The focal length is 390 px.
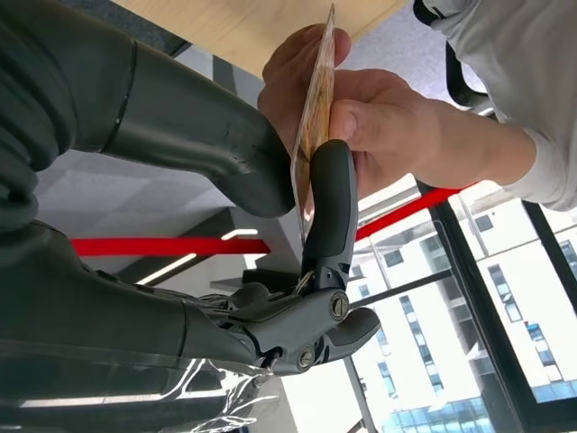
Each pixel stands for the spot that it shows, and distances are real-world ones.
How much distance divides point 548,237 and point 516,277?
0.402 meters

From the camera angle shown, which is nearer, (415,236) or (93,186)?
(93,186)

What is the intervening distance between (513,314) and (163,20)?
343.3 centimetres

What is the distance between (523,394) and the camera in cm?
286.5

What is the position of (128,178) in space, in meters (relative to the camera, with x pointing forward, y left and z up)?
(2.344, 0.943, 0.227)

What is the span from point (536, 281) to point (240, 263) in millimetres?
2403

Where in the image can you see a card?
[315,118]

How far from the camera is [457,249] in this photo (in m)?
3.203

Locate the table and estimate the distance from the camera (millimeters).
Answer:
[261, 22], 482 millimeters

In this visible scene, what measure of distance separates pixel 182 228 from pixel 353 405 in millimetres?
2279

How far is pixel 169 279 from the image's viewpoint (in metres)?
3.697

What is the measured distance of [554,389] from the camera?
2838 mm

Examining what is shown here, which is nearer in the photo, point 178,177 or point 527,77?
point 527,77

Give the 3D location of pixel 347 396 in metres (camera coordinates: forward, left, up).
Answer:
(3.559, -0.554, -1.676)

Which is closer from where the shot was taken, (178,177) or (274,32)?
(274,32)

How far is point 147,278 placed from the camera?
12.635 ft

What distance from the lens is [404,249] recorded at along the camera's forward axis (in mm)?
3647

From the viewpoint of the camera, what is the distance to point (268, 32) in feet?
1.651

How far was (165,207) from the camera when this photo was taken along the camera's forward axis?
9.564 ft
